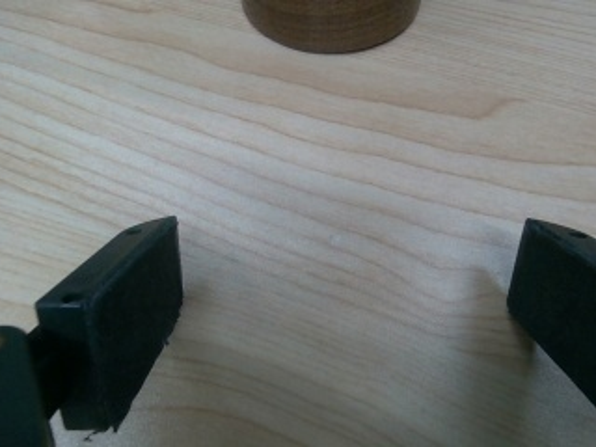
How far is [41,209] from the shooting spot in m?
0.117

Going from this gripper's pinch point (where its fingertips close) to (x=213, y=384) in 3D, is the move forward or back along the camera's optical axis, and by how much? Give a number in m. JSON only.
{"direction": "back", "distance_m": 0.018}

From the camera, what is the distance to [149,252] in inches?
3.01

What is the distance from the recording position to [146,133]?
12.9 cm

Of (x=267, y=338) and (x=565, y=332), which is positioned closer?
(x=565, y=332)

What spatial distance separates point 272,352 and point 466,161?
0.259 feet

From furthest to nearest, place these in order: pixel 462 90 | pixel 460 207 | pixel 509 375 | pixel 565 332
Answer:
pixel 462 90, pixel 460 207, pixel 509 375, pixel 565 332

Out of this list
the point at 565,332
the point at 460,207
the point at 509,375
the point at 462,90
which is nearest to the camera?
the point at 565,332

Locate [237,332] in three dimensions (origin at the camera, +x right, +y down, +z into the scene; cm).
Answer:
(-1.5, 2.7, 9.9)

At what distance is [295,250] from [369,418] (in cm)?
4.4

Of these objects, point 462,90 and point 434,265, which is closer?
point 434,265

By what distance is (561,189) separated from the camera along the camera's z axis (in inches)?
4.54

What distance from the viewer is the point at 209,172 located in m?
0.121

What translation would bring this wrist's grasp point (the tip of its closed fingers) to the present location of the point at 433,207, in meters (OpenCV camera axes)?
(0.027, -0.011, 0.001)

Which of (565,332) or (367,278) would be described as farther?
(367,278)

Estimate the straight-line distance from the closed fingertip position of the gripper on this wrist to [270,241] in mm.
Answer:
18

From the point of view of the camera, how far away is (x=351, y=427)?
0.089m

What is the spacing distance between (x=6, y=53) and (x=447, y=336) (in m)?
0.176

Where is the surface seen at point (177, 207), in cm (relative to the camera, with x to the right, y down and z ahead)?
(-3.4, -0.5, 11.6)

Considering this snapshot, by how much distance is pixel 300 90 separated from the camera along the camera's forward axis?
0.136 metres

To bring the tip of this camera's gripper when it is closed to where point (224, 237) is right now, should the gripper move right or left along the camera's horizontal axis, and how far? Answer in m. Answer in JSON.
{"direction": "left", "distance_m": 0.031}

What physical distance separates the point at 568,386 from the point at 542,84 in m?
0.097

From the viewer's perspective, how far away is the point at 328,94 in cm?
13.5

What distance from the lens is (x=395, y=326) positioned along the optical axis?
99 millimetres

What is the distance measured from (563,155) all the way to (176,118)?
0.398 feet

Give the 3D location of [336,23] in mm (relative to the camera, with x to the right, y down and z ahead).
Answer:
(13, -66, 133)
